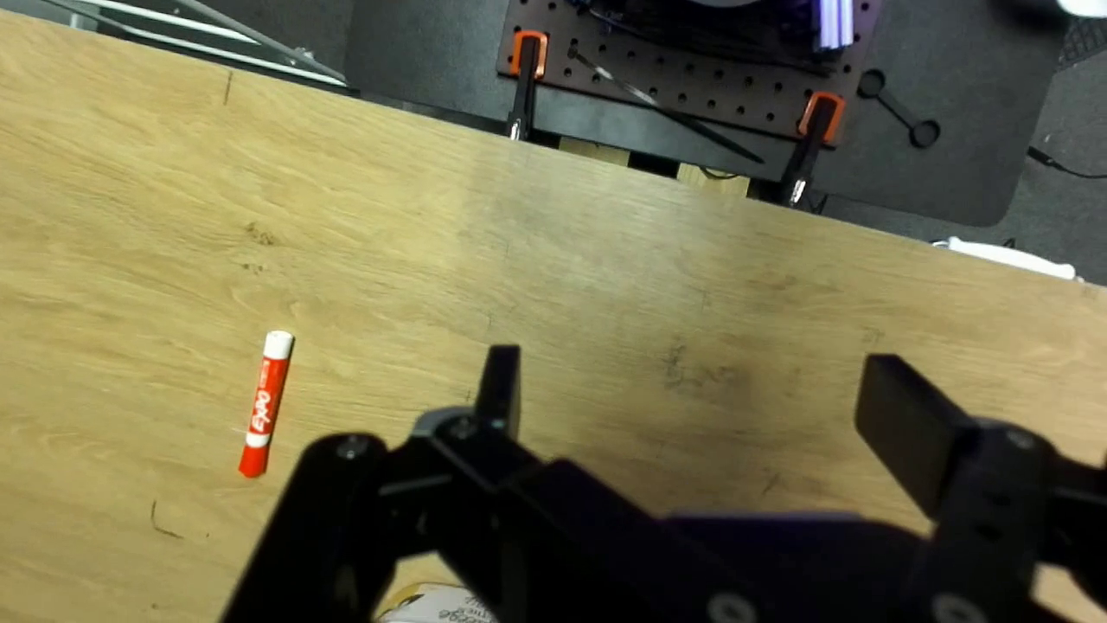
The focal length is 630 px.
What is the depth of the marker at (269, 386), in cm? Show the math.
True size ≈ 12.7 cm
Edge pixels: (251, 477), (281, 331)
Size in pixels = √((281 − 251)² + (477 − 331)²) = 149 px
Distance = focal length × true size / size in pixels = 630 × 12.7 / 149 = 53.7 cm
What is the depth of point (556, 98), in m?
0.571
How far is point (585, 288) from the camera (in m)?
0.476
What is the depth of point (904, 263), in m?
0.454
